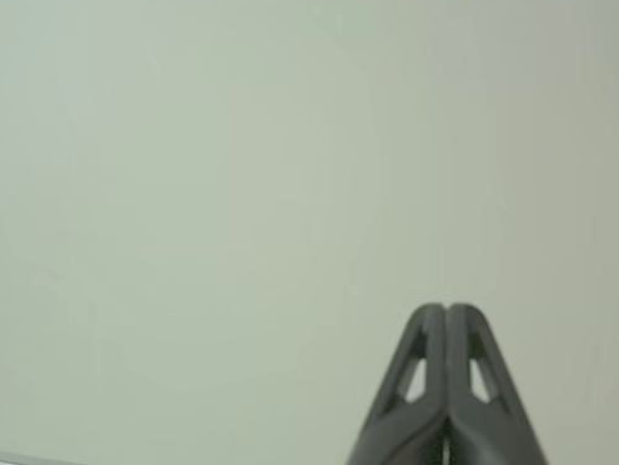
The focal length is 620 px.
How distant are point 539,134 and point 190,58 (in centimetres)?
39.3

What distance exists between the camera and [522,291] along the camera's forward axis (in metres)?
0.759

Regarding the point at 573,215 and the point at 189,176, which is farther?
the point at 189,176

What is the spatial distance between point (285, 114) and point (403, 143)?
13.7 cm

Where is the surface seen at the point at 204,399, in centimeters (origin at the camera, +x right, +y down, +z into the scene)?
(-15.3, 24.5, 93.1)

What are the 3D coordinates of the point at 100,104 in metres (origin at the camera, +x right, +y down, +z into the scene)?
(-0.229, -0.141, 0.769)

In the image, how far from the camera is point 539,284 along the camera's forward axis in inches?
29.50

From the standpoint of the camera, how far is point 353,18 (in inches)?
26.35

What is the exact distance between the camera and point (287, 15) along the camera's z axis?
2.243 ft

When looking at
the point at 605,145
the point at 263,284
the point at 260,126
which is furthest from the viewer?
the point at 263,284

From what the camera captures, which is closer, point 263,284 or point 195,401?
point 263,284

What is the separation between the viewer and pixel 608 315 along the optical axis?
74.7 cm

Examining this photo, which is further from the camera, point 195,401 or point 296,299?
point 195,401

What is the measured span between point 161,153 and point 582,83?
488 mm

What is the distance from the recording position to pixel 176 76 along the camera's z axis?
0.737 meters

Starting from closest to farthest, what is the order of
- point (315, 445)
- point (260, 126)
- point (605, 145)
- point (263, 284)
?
point (605, 145)
point (260, 126)
point (263, 284)
point (315, 445)

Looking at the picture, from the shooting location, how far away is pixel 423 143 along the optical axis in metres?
0.708

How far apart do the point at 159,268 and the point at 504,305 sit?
451mm

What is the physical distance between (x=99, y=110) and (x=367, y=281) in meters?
0.364

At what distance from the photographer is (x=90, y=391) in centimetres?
96.1

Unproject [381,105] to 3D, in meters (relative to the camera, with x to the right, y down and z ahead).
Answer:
(0.080, -0.141, 0.700)

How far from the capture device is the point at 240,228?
800mm

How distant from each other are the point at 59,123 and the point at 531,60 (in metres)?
0.539
